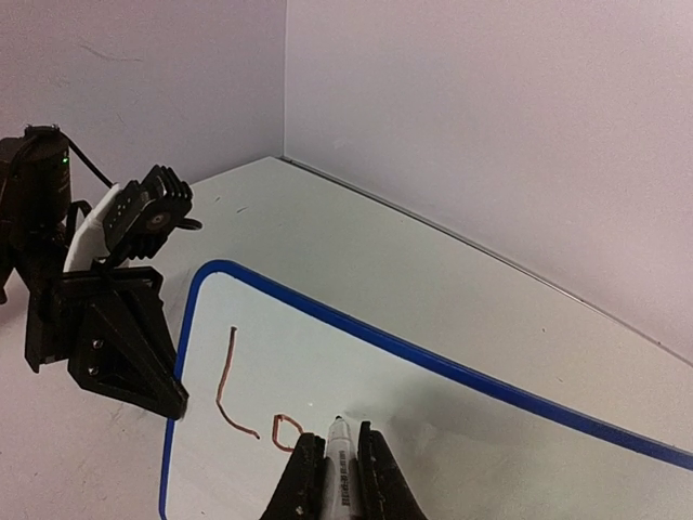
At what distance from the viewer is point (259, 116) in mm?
750

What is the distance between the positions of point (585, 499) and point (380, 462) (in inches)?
4.00

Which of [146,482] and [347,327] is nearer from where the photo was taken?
[347,327]

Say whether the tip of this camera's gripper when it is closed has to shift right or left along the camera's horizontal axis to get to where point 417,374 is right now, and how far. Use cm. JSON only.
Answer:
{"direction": "right", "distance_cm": 2.6}

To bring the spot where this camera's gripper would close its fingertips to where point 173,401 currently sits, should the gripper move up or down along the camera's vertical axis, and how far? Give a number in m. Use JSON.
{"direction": "down", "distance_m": 0.023}

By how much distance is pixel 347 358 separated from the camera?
0.463 ft

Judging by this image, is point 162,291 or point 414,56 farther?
point 414,56

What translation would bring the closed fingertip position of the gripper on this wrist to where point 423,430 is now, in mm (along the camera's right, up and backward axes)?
(30, -12, -34)

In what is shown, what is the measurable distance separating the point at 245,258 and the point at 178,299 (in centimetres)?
11.3

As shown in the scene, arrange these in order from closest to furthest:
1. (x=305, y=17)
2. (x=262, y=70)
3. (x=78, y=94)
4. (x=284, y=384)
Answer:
(x=284, y=384) < (x=78, y=94) < (x=305, y=17) < (x=262, y=70)

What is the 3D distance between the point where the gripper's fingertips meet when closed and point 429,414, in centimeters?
4.6

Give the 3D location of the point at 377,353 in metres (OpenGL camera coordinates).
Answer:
(0.015, -0.034, -0.136)

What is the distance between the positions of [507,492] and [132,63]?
2.259 feet

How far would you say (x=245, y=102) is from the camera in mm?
707

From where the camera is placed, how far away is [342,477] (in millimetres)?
74

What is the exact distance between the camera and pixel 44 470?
0.749 ft

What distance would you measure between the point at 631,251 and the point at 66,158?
0.64 m

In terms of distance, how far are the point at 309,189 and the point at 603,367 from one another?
563 millimetres

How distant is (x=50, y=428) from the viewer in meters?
0.26

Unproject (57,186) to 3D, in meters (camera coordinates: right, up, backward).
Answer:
(-0.191, 0.051, -0.201)

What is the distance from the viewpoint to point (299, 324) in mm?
149

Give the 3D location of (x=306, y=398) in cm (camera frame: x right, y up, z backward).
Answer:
(-1.3, -5.7, -14.8)

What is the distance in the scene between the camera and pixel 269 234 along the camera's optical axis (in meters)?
0.55

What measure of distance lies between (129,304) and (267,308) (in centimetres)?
10.6

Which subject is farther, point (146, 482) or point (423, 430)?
point (146, 482)

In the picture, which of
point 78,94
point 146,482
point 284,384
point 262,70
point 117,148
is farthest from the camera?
point 262,70

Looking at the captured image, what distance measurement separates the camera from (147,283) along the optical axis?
234mm
